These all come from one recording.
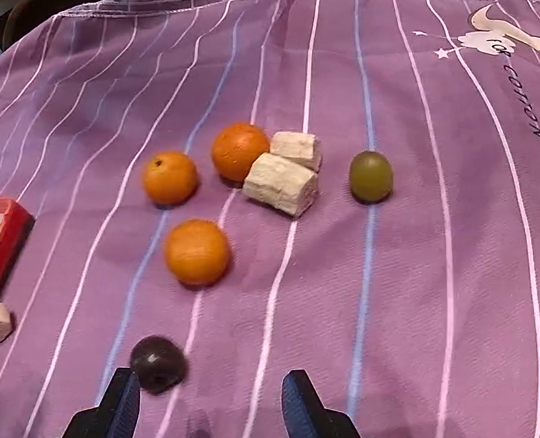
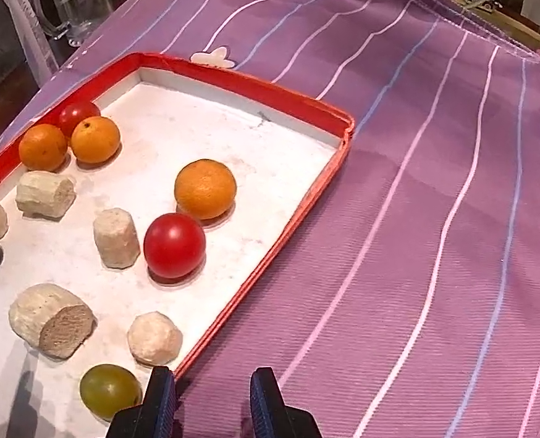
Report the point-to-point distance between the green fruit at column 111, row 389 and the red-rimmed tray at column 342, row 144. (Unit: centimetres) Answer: 17.6 cm
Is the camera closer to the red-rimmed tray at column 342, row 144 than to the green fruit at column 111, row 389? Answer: no
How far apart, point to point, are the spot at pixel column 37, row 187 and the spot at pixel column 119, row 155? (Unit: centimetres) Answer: 6.4 cm
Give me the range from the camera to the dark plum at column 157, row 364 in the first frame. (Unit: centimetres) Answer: 15.6 cm
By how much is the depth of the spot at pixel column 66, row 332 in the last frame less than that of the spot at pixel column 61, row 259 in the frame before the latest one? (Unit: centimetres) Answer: 7.9 cm
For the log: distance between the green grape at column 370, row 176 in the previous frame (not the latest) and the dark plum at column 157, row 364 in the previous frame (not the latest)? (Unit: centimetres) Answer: 14.2 cm
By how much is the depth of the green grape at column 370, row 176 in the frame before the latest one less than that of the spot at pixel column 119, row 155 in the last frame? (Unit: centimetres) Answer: 5.3 cm
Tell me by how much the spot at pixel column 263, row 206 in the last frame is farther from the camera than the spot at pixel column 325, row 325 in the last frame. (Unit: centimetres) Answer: 4.2 cm
